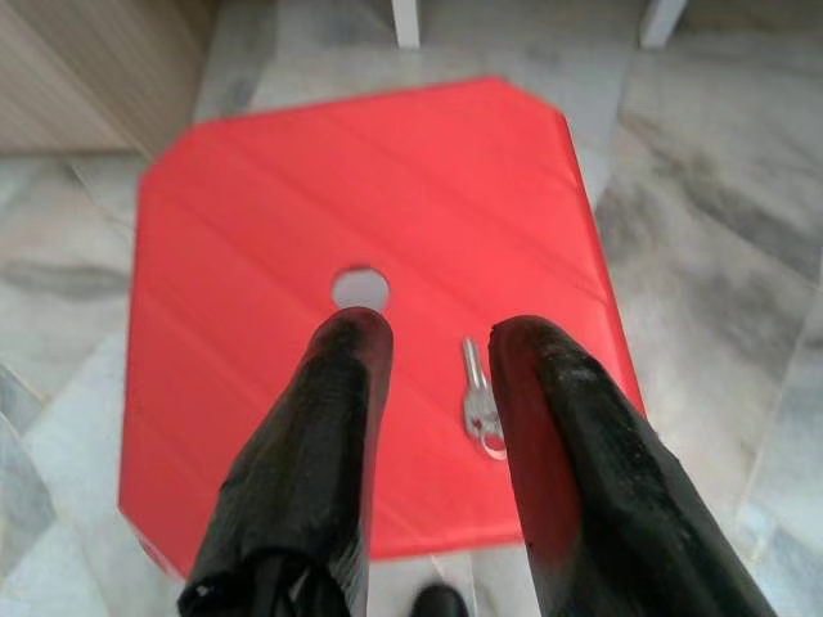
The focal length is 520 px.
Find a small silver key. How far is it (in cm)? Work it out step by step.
Pixel: (481, 418)
Opposite edges: (463, 342), (490, 457)
Apparent size = sqrt((490 - 463)^2 + (457 - 342)^2) = 118 px
True size: about 5.8 cm
Depth = focal length * true size / apparent size = 520 * 5.8 / 118 = 25.6 cm
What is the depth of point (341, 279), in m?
0.285
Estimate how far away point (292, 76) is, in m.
0.912
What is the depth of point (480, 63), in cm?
89.0
